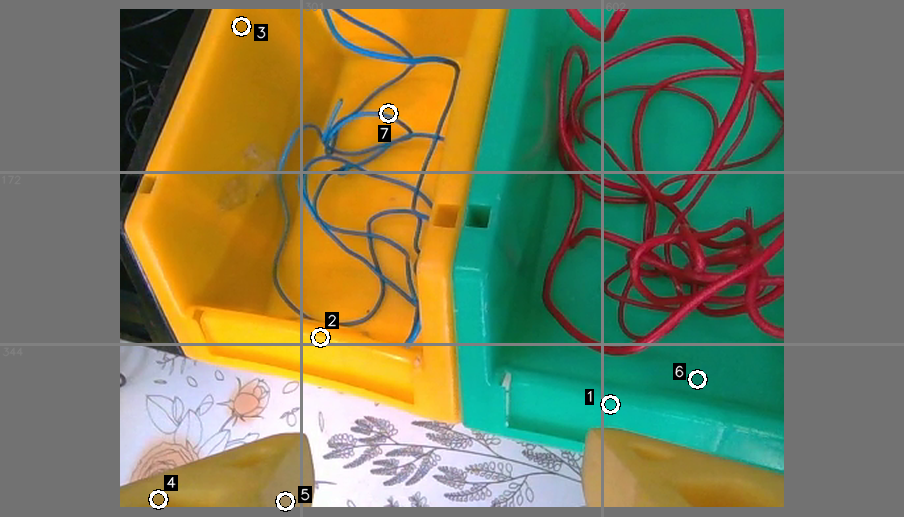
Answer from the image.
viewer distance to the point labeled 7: 257mm
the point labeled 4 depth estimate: 69mm
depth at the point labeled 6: 183mm
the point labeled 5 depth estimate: 79mm
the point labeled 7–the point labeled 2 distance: 127mm
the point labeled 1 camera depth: 149mm
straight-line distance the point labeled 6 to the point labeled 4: 171mm
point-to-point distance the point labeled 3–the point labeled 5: 205mm
